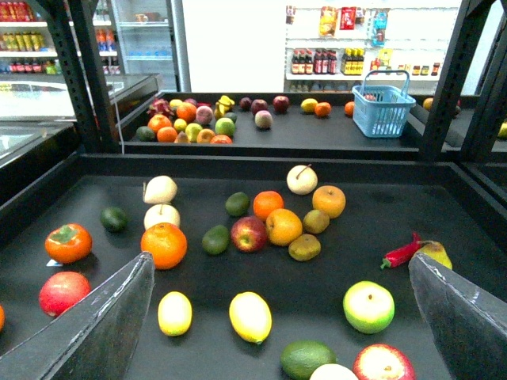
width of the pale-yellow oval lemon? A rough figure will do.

85 mm

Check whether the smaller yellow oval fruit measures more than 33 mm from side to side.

yes

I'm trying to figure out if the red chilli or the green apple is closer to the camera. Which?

the green apple

